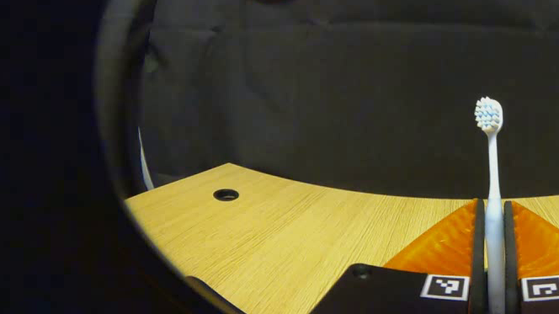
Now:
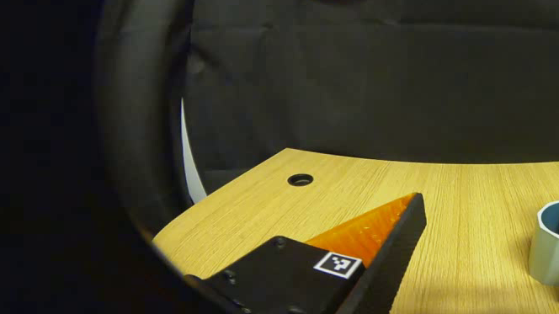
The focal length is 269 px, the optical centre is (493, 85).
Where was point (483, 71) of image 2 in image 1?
[423, 79]
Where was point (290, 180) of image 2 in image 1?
[216, 194]
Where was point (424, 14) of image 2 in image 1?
[356, 10]
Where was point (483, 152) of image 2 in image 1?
[429, 185]
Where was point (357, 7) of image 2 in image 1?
[292, 6]
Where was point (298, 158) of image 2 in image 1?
[234, 174]
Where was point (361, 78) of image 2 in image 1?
[291, 87]
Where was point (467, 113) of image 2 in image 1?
[405, 134]
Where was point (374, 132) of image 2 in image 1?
[305, 152]
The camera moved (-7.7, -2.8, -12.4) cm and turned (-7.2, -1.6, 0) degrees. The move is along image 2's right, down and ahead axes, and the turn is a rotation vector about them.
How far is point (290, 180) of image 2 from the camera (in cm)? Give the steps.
Same point in image 1: (216, 194)
Lens distortion: too large to triangulate
Depth ~ 41.6 cm
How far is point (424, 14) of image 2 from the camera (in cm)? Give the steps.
Same point in image 1: (356, 10)
Lens distortion: too large to triangulate
Depth ~ 48.5 cm
